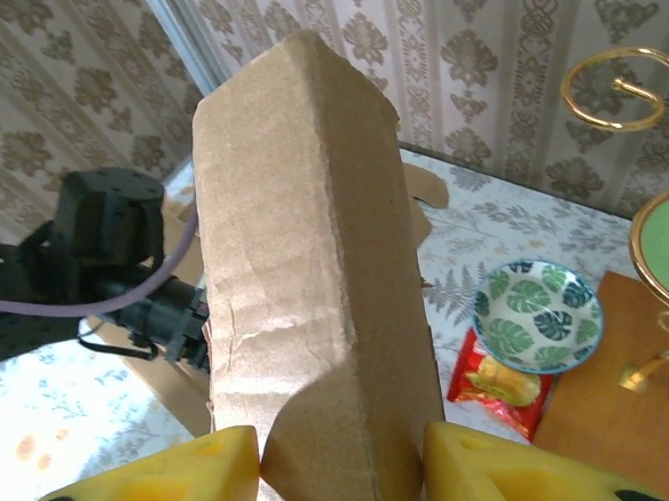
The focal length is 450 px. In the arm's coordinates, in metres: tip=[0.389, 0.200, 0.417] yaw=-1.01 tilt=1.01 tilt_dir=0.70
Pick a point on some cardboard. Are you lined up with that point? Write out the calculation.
Cardboard: pixel (323, 357)
Spot straight below the gripper: (341, 444)
Gap right in the image ≈ 0.002 m
Gap up in the image ≈ 0.012 m
Image right, in the arm's axes = (cos(yaw), sin(yaw)) = (cos(-1.01), sin(-1.01)) = (0.532, -0.847)
Image up, in the arm's axes = (-sin(yaw), cos(yaw)) = (0.847, 0.532)
Move = gap right × image right + gap up × image up = 0.002 × (0.532, -0.847) + 0.012 × (0.847, 0.532) = (0.011, 0.005) m
New position = tip + move = (0.389, 0.200) + (0.011, 0.005) = (0.400, 0.205) m
Distance to move = √(0.011² + 0.005²) = 0.012 m
Lined up (within 0.02 m)? 0.012 < 0.02, so yes
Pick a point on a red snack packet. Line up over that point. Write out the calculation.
Red snack packet: pixel (513, 395)
Spot straight below the gripper: (341, 444)
Gap right in the image ≈ 0.092 m
Gap up in the image ≈ 0.111 m
Image right, in the arm's axes = (cos(yaw), sin(yaw)) = (cos(-1.01), sin(-1.01)) = (0.532, -0.847)
Image up, in the arm's axes = (-sin(yaw), cos(yaw)) = (0.847, 0.532)
Move = gap right × image right + gap up × image up = 0.092 × (0.532, -0.847) + 0.111 × (0.847, 0.532) = (0.143, -0.019) m
New position = tip + move = (0.389, 0.200) + (0.143, -0.019) = (0.532, 0.181) m
Distance to move = √(0.143² + (-0.019)²) = 0.144 m
Lined up before moving (within 0.02 m)? 0.144 ≥ 0.02, so no
